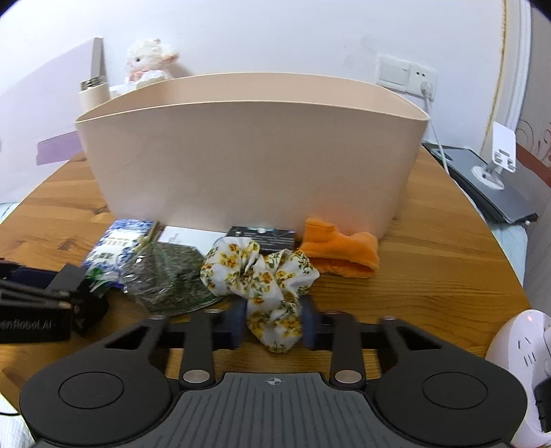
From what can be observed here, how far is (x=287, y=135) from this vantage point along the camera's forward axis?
149 mm

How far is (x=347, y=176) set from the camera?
16.5cm

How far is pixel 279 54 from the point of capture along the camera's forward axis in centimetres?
51.5

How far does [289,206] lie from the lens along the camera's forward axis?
0.19m

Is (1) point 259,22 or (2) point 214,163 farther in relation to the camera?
(1) point 259,22

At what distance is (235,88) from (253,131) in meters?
0.22

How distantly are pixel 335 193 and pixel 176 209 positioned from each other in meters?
0.13

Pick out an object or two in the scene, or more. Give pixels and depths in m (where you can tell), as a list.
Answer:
- phone stand [496, 161]
- white power strip [519, 372]
- orange cloth [339, 251]: 0.179 m
- laptop [468, 172]: 0.463 m
- dark box [263, 236]
- floral scrunchie [261, 275]: 0.133 m

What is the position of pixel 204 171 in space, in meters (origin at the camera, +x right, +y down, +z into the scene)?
(-0.053, -0.052, 0.180)

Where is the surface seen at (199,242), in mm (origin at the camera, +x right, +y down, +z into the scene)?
(-61, 0, 199)

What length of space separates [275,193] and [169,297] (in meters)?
0.10

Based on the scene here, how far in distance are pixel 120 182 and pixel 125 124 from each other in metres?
0.06

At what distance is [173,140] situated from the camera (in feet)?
0.53

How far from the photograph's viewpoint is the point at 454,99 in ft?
1.66

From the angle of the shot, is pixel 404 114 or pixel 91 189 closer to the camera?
pixel 404 114

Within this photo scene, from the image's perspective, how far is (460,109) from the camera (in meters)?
0.52

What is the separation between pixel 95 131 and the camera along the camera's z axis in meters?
0.16

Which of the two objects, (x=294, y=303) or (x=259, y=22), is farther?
(x=259, y=22)
